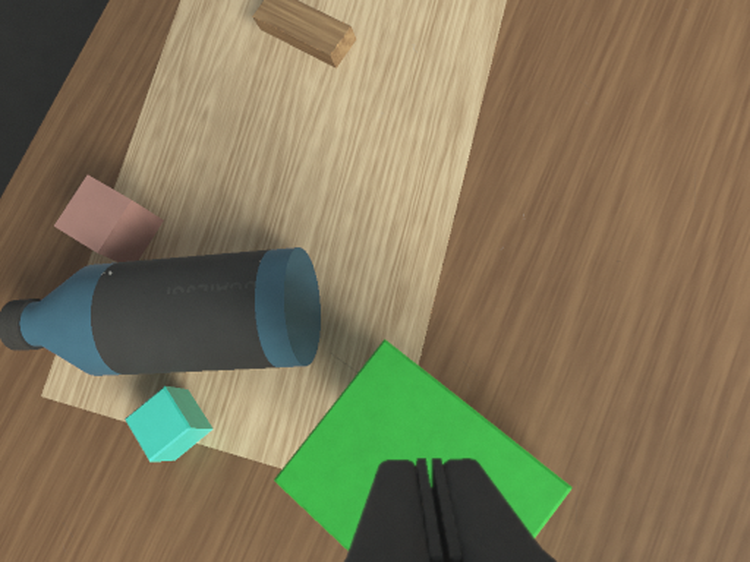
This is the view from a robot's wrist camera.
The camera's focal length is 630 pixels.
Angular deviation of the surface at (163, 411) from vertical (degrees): 90
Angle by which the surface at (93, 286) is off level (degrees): 23
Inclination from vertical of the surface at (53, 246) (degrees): 90
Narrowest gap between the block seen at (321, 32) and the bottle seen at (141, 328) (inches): 5
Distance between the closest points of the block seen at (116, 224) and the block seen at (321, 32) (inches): 6
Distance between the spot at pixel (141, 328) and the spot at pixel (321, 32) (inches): 8
